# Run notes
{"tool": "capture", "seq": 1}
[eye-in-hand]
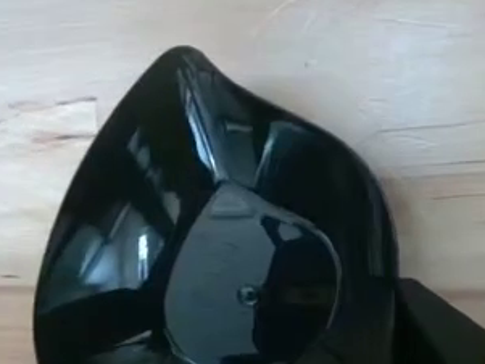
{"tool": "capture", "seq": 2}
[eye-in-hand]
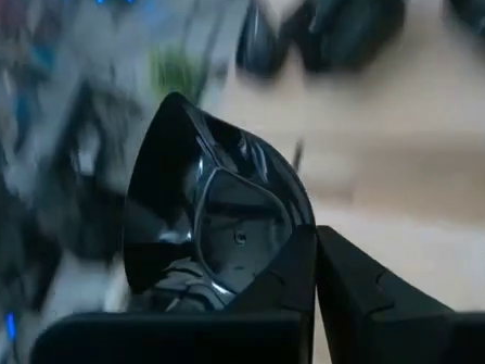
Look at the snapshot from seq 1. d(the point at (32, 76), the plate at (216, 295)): 0.111 metres
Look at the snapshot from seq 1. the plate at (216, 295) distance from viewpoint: 0.114 metres
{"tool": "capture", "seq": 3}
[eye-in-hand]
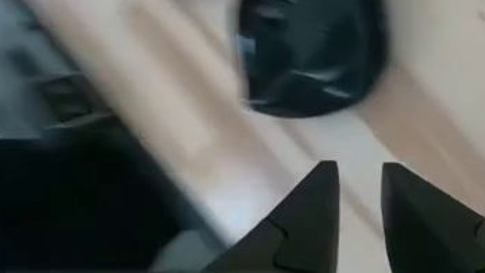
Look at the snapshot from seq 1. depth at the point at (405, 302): 0.086 metres
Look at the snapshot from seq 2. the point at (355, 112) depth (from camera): 0.270 metres
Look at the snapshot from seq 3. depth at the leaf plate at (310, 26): 0.236 metres
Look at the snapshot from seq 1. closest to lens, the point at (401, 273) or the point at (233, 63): the point at (401, 273)
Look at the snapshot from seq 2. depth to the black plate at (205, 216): 0.130 metres
